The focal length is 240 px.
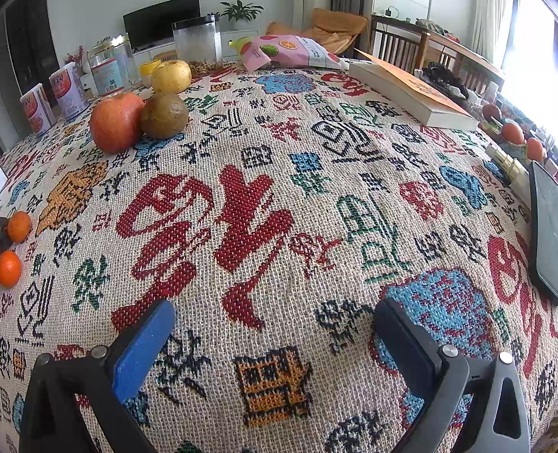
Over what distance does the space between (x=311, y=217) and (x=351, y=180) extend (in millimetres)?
50

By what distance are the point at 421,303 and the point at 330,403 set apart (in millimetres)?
72

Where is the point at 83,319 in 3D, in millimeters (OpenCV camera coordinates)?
(-117, 55, 96)

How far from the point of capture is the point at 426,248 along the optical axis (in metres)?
0.13

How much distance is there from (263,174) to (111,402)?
0.16 meters

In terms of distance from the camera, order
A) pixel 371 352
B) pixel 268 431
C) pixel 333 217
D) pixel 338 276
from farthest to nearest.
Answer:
pixel 333 217 → pixel 338 276 → pixel 371 352 → pixel 268 431

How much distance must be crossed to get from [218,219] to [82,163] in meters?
0.20

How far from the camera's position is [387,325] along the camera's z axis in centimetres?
8.9

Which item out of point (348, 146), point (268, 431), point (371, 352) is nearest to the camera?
point (268, 431)

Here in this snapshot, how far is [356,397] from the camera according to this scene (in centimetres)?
8.2

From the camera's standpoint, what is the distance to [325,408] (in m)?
0.08

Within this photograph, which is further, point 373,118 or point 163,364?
point 373,118

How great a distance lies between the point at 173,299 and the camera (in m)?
0.11

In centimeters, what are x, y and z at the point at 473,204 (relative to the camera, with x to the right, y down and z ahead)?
(17.3, -2.1, 15.6)

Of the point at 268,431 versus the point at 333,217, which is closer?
the point at 268,431

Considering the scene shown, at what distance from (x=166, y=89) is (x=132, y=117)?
5.32 inches

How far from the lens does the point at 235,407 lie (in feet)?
0.26

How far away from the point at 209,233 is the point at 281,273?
50mm

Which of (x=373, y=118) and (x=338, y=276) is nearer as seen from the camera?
(x=338, y=276)

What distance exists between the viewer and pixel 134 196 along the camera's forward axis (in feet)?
0.52

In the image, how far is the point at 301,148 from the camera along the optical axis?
187mm

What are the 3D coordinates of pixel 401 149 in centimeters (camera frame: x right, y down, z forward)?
(11.9, -7.5, 19.7)

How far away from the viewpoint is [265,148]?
18.2 centimetres
